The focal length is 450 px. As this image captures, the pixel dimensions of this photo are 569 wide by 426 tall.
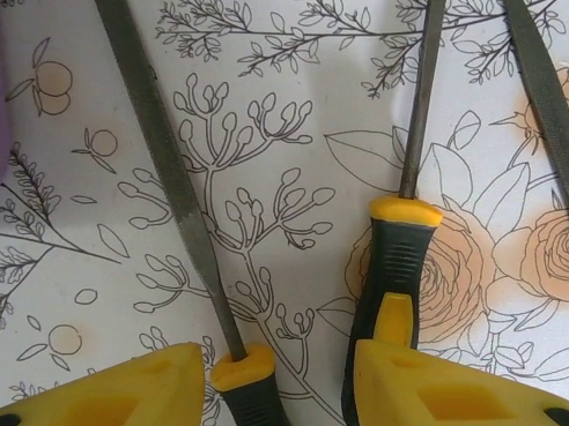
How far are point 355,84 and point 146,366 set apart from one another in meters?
0.080

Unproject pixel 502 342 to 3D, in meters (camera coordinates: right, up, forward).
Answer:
(0.059, -0.035, 0.125)

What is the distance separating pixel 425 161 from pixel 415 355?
0.052 m

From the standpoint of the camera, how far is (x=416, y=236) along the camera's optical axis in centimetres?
10.7

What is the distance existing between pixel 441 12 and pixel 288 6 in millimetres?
38

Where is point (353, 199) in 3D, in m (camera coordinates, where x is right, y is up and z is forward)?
(0.018, 0.004, 0.118)

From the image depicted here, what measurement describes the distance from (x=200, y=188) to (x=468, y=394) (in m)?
0.075

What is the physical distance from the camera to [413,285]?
0.364 ft

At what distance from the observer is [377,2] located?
0.110 meters

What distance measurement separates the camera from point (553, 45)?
0.369 feet

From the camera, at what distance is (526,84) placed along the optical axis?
11.3cm

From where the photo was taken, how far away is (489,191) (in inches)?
4.65

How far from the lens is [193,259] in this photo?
11.8 centimetres

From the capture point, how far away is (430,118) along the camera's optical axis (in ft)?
0.376

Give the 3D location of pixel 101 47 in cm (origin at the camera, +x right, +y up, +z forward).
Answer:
(-4.6, 4.1, 11.0)

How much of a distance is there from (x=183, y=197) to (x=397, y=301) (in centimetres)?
5.9

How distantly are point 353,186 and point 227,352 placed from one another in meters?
0.056

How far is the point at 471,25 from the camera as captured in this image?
11.1 cm
